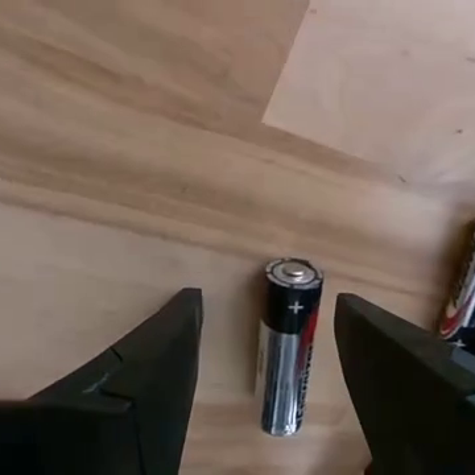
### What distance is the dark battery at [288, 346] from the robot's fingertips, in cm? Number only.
1

